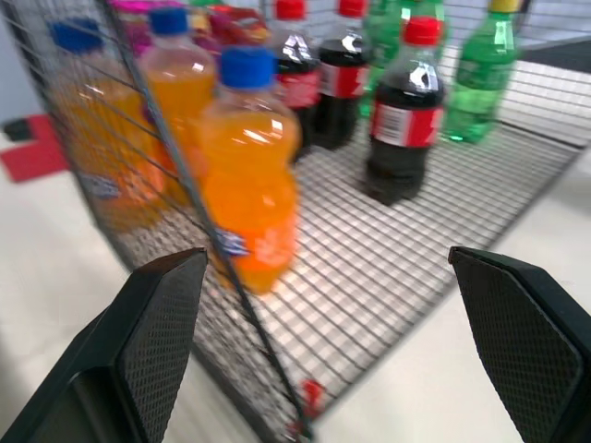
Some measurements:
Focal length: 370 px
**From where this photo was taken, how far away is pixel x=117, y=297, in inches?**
Around 2.8 inches.

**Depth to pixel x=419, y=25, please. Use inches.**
Maybe 10.4 inches.

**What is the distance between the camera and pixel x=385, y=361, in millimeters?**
Maybe 225 millimeters.

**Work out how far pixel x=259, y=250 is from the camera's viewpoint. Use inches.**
Close to 9.4 inches.

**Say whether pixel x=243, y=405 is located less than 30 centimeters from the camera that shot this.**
yep

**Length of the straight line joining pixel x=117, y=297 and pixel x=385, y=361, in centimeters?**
Estimated: 19.2 centimeters.

